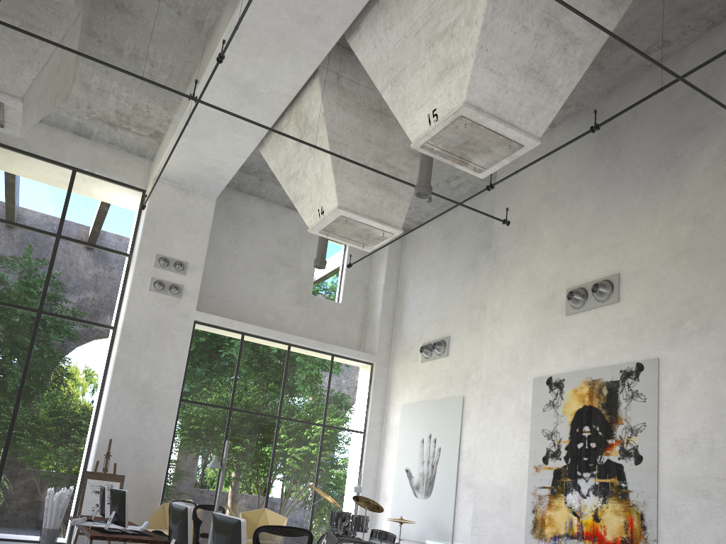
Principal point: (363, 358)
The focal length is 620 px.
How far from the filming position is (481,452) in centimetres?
1128

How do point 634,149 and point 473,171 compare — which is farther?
point 634,149

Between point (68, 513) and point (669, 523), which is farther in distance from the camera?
point (68, 513)

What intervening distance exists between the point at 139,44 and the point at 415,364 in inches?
336

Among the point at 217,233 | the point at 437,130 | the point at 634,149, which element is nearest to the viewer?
the point at 437,130

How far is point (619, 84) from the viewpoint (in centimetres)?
1016

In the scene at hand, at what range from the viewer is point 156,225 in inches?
526

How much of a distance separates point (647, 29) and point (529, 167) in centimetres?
318

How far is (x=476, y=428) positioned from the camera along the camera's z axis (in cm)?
1228

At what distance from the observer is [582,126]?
10.8 meters

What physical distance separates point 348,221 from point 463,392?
476 centimetres

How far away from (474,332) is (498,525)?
164 inches

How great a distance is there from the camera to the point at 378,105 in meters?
10.2

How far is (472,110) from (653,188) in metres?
3.70

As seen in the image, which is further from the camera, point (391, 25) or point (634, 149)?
point (634, 149)

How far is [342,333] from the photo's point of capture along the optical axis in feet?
52.9

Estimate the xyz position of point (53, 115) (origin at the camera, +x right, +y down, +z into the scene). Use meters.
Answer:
(-6.44, -5.07, 12.96)

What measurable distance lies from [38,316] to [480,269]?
920 cm

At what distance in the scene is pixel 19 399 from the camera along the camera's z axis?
40.4ft

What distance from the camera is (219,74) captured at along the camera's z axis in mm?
9888

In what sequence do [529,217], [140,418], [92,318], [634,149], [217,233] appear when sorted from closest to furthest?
[634,149]
[529,217]
[140,418]
[217,233]
[92,318]

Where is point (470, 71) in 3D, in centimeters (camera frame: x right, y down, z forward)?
(119, -317, 689)

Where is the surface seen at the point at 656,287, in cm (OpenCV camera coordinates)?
(413, -100, 876)
